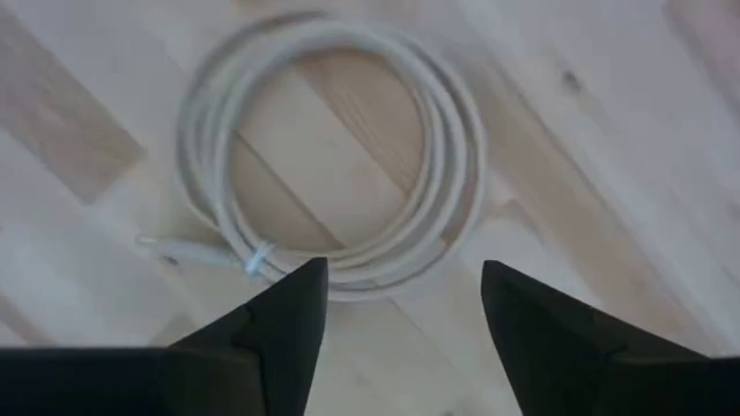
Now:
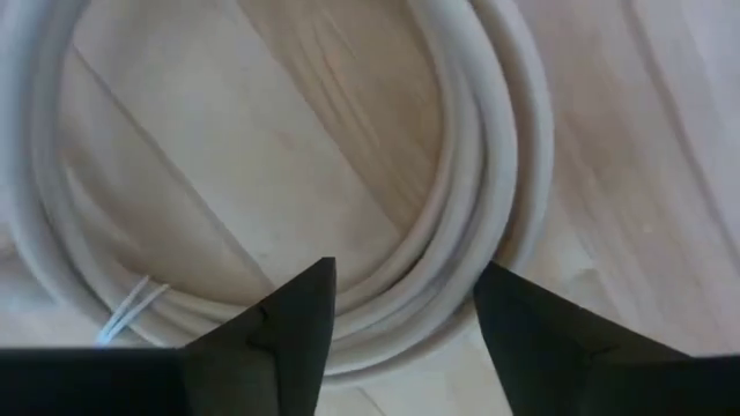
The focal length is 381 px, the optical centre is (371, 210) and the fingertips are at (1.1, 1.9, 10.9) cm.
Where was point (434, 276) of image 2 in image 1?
[423, 219]
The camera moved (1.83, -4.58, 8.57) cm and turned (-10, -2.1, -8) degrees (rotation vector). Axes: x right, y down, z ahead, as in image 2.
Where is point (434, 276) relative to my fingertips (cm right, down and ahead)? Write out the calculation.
In image 1: (423, 219)
Lens distortion: small
Corrected for the turn = (423, 219) rotated by (10, 2.1, 8) degrees = (441, 160)
Shift in y = 160 - 276 = -116 px
Pixels from centre = 160 - 210 = -50 px
Depth = (focal length * move down - pixels from centre * move ahead) / shift = (381 * (-4.58) - (-50) * 8.57) / (-116) = (-1744.98 - (-428.5)) / (-116) = -1316.48 / (-116) = 11.3 cm
Right of the camera = (x - centre x) * depth / focal length = (434 - 371) * 11.3 / 381 = 1.9 cm
Down from the camera = (y - centre y) * depth / focal length = (276 - 210) * 11.3 / 381 = 2.0 cm
From the fingertips = (right, down, depth) - fingertips = (1.9, 2.0, 11.3) - (1.1, 1.9, 10.9) = (0.8, 0.1, 0.4) cm
Would the fingertips close on that exact spot? yes
